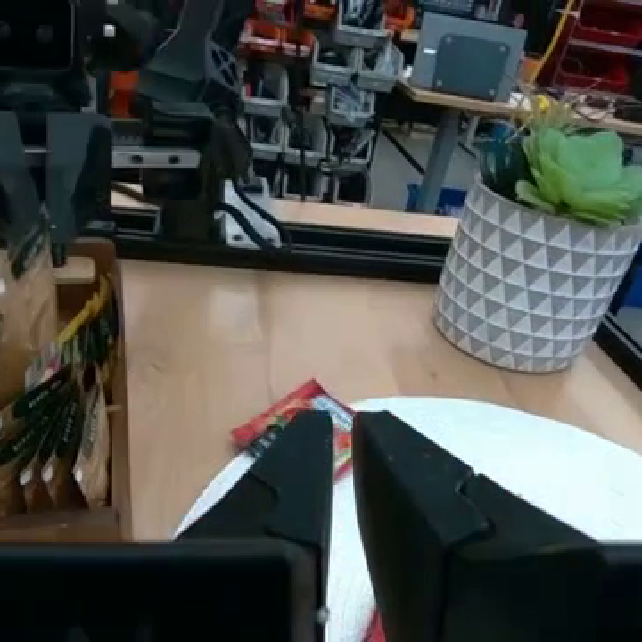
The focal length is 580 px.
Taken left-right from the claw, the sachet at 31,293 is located 4 in left.
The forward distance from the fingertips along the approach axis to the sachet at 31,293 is 5 in.
